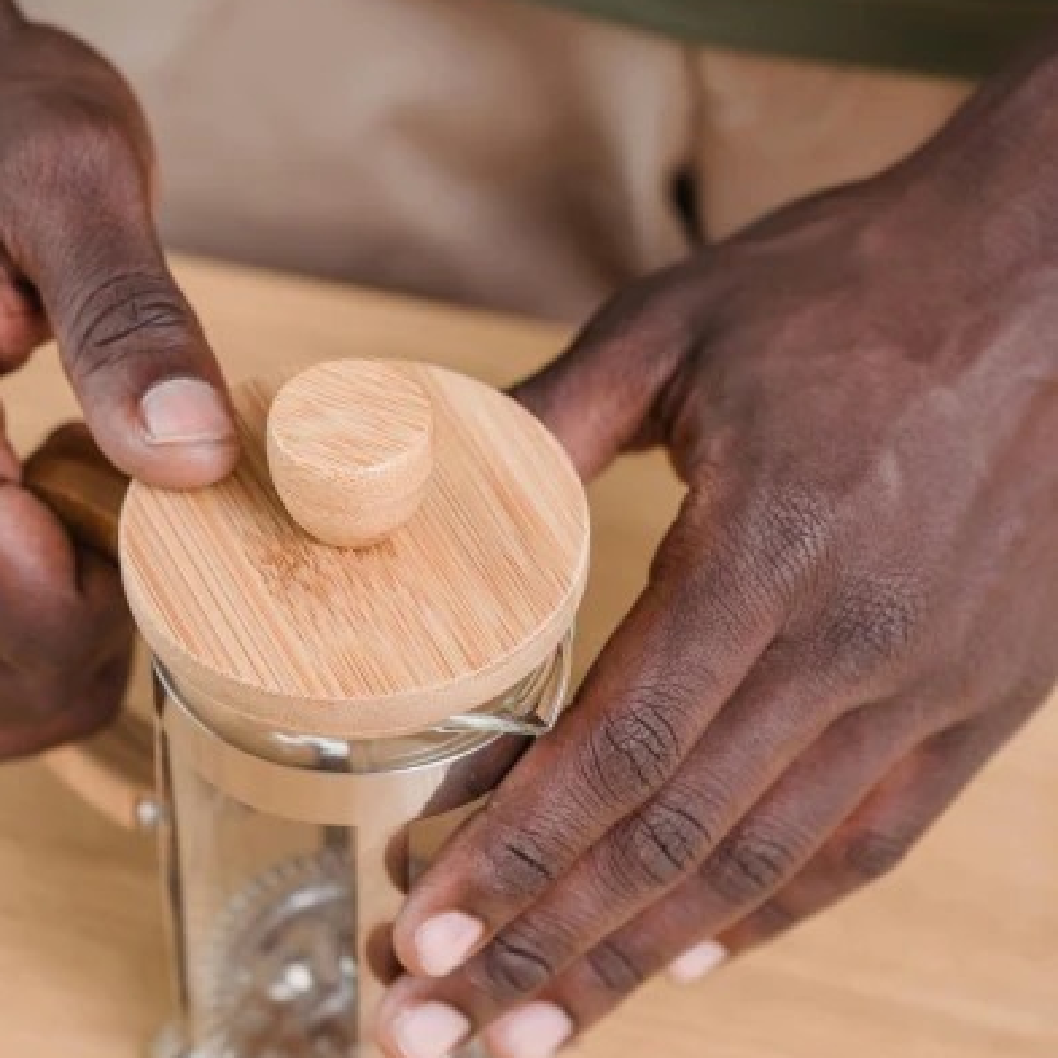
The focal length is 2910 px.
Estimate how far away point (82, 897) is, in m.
0.66
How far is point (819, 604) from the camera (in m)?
0.57
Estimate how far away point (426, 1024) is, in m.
0.57
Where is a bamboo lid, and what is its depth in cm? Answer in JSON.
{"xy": [364, 550], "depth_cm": 52.8}
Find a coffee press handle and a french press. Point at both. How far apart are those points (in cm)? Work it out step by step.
Coffee press handle: pixel (95, 526), depth ≈ 60.8 cm
French press: pixel (335, 733), depth ≈ 51.0 cm
Difference across the image ≈ 6.0 cm
Depth difference = 60.8 - 51.0 = 9.8 cm
Distance = sqrt(difference across the image^2 + depth difference^2) = sqrt(6.0^2 + 9.8^2) = 11.5 cm
